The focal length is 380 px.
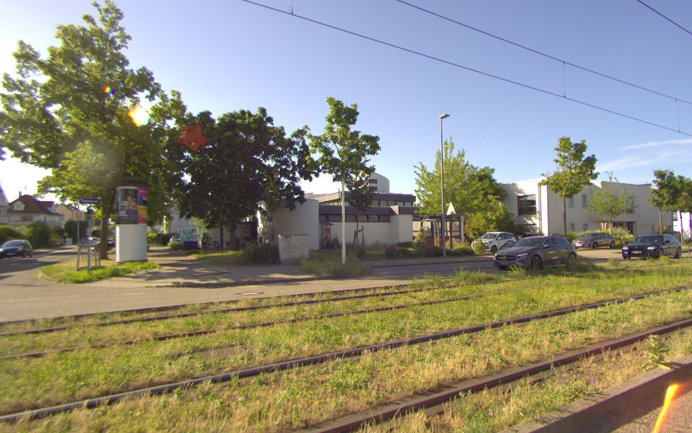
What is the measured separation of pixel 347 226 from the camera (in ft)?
111

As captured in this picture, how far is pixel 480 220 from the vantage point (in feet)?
137

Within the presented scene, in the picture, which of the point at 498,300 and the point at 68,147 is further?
the point at 68,147

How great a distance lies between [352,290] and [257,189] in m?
14.1

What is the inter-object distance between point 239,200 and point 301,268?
1186cm

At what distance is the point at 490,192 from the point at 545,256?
2821cm

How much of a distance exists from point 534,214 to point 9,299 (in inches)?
1845

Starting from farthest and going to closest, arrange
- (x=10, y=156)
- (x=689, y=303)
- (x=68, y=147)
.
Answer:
(x=10, y=156)
(x=68, y=147)
(x=689, y=303)

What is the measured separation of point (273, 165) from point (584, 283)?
61.3 feet

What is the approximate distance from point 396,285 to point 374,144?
7003 mm

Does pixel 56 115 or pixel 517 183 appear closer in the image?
pixel 56 115

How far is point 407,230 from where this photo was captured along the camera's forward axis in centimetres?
3518

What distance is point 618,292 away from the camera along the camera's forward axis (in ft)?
28.0

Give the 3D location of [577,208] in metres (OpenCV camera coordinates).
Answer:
(28.26, -0.99, 46.87)

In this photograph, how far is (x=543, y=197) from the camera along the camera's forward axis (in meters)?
44.1

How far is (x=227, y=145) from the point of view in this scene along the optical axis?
21438mm

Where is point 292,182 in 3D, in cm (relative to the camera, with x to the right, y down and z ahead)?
(-388, -239, 2795)

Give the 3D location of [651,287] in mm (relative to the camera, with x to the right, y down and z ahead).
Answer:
(7452, 1674, 9302)

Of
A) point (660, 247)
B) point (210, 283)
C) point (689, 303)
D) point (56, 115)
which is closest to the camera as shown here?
point (689, 303)

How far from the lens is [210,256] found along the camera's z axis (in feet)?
66.7

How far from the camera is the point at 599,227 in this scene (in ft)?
130

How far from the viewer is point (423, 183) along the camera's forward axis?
89.6 ft

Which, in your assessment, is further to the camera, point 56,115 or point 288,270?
point 56,115
